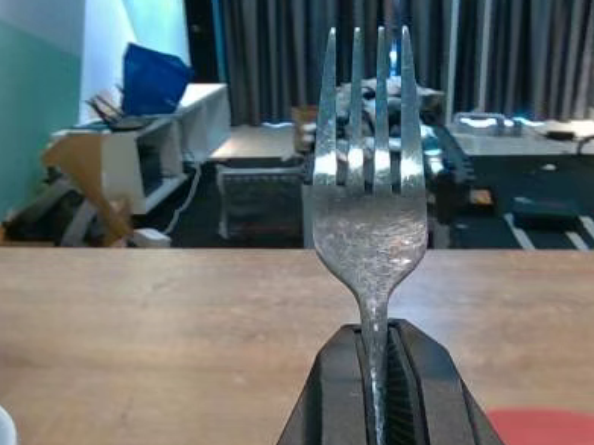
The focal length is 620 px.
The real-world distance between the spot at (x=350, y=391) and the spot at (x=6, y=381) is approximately 42.7 centimetres.
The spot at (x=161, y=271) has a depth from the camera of 62.5 centimetres.
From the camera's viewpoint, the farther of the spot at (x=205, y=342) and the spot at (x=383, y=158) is the spot at (x=205, y=342).
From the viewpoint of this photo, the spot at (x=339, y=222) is 12.8 centimetres away.
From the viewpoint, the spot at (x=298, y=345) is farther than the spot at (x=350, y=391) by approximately 39.3 centimetres.
